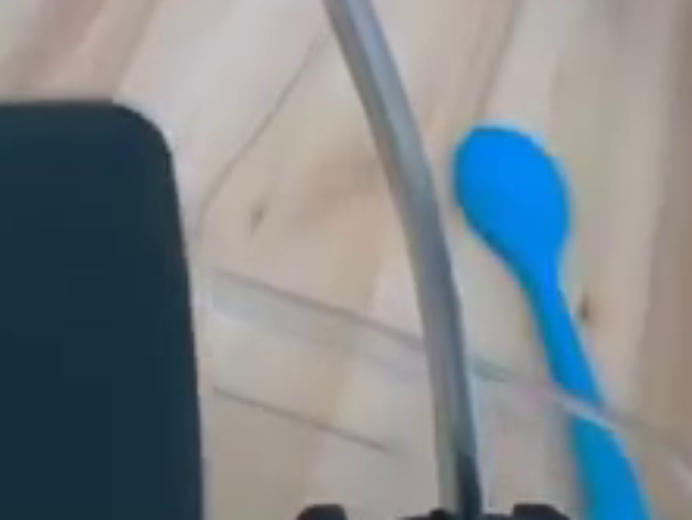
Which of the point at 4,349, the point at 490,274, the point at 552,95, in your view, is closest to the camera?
the point at 4,349

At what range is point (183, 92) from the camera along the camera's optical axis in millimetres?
377

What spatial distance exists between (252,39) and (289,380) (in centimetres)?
15.3

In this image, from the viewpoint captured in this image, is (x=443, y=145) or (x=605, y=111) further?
(x=605, y=111)

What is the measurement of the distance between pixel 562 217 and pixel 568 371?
0.225 feet

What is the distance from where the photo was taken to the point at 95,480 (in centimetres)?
18.8

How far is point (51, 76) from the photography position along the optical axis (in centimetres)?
36.9

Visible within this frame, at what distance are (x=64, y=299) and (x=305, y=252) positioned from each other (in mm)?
163

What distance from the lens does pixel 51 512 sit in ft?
0.607

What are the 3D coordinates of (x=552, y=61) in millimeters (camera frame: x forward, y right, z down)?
(436, 87, -82)

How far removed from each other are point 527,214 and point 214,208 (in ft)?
0.373

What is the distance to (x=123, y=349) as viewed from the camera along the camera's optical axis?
0.624ft

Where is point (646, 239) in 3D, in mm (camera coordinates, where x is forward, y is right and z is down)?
(383, 113, -7)

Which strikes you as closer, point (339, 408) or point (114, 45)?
point (339, 408)

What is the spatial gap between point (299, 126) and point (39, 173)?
20.1cm

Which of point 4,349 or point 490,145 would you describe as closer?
point 4,349

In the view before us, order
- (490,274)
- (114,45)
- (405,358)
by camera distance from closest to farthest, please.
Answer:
1. (405,358)
2. (490,274)
3. (114,45)

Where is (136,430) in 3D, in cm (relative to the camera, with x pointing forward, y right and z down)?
(19.1, -4.0, 3.2)

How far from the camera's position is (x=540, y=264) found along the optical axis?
0.360 meters

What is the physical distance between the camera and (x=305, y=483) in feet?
0.959

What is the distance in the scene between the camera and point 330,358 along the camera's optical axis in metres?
0.321

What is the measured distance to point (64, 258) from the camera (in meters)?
0.187

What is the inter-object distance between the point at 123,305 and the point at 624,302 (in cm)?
22.2
